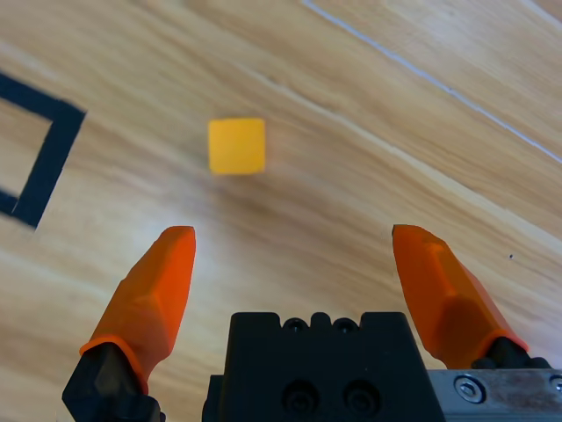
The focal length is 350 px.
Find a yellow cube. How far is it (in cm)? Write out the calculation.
Position in the image: (237, 140)
Opposite edges: (209, 146), (264, 146)
Apparent size = 264 - 209 = 55 px
Actual size ≈ 4.5 cm
Depth = focal length × actual size / apparent size = 350 × 4.5 / 55 = 28.6 cm
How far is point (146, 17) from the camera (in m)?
0.259
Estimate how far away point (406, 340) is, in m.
0.075
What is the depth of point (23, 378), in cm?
28.8
